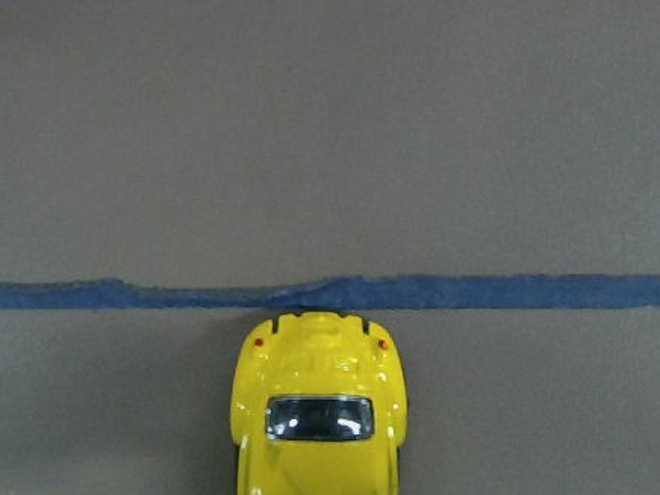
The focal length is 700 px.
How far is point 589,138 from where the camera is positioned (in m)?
0.195

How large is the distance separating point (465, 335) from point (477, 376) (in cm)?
1.3

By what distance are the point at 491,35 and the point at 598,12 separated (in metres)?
0.030

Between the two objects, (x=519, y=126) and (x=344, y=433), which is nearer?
(x=344, y=433)

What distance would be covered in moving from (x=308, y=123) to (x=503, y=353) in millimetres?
86

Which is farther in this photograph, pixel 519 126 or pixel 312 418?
pixel 519 126

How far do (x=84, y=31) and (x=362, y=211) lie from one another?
0.299ft

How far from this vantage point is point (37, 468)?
0.205 metres

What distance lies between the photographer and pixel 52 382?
20.2 centimetres

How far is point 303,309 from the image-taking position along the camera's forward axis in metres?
0.200

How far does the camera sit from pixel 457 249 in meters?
0.199

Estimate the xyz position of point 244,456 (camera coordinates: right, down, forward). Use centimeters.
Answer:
(-2.1, 5.2, 17.4)

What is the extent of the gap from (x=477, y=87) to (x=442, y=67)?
0.036 ft

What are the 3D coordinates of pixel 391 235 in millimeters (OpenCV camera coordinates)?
(17, -3, 198)

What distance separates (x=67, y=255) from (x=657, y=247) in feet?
0.548

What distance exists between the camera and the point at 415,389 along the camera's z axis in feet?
0.669

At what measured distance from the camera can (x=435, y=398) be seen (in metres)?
0.204

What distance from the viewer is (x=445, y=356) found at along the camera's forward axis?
0.665 feet

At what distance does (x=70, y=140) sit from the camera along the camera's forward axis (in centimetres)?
19.3

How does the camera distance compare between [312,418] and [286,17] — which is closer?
[312,418]

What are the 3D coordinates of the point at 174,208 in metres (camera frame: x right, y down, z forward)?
(-0.044, -0.011, 0.196)
